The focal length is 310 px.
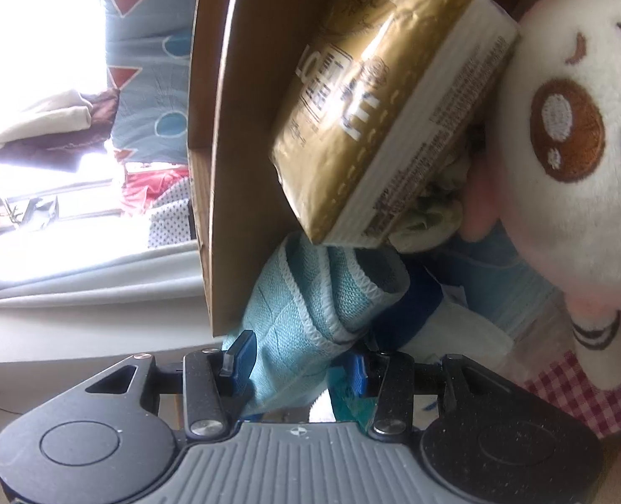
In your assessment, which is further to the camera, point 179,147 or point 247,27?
point 179,147

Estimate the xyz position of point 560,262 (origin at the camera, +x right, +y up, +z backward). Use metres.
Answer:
(0.052, -0.002, -0.050)

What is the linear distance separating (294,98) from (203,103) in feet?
1.032

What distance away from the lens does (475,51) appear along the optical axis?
45 mm

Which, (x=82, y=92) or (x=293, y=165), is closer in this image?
(x=293, y=165)

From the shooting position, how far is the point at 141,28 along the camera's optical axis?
1.075 meters

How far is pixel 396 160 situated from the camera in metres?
0.064

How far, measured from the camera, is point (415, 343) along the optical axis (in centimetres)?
11.4

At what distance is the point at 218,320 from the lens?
211 mm

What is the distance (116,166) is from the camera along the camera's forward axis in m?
1.757

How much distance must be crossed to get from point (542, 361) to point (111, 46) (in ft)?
5.988

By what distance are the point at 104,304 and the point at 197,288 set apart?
1.342 ft

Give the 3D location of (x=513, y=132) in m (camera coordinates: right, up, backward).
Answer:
(0.041, 0.025, -0.050)

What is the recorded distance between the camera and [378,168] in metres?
0.065

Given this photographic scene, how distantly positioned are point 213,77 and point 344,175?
0.332 metres

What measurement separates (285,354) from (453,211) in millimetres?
77

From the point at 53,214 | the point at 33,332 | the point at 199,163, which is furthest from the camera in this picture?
the point at 53,214

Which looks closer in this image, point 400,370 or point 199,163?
point 400,370

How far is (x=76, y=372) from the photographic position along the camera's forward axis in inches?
37.42

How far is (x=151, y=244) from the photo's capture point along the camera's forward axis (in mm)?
1335

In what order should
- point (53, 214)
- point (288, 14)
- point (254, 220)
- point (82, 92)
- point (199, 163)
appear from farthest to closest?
point (53, 214), point (82, 92), point (199, 163), point (254, 220), point (288, 14)

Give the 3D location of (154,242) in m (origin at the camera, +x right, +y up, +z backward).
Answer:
(-0.726, 0.049, -1.342)

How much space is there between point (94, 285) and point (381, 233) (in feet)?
4.186
